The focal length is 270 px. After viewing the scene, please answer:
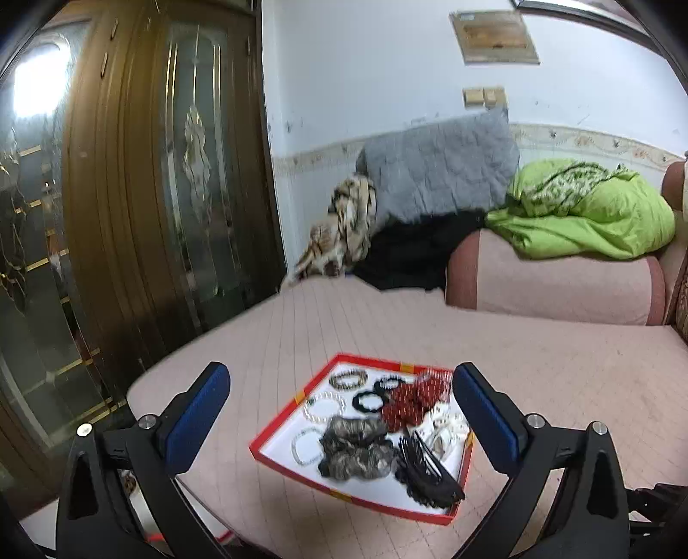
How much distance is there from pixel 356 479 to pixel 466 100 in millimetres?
1156

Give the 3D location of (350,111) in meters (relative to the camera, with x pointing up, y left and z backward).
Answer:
(0.795, -0.036, -1.009)

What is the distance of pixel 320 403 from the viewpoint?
393mm

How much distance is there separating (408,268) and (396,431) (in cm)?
60.7

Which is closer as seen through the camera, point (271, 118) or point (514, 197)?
point (514, 197)

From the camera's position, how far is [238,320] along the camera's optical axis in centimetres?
75.7

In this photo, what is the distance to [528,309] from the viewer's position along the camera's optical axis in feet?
1.990

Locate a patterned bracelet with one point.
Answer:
[347,379]

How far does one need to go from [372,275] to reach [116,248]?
0.921 metres

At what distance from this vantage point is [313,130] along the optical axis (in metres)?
1.134

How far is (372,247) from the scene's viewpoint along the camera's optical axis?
93.7cm

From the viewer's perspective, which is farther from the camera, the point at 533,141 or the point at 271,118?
the point at 271,118

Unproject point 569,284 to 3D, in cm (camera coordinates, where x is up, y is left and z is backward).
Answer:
(0.7, -62.9, -52.8)

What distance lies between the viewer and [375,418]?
30.1cm

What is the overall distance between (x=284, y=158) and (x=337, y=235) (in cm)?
64.5

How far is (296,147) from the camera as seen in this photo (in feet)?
3.981

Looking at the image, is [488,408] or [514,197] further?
[514,197]

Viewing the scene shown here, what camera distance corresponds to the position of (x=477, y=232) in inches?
29.62
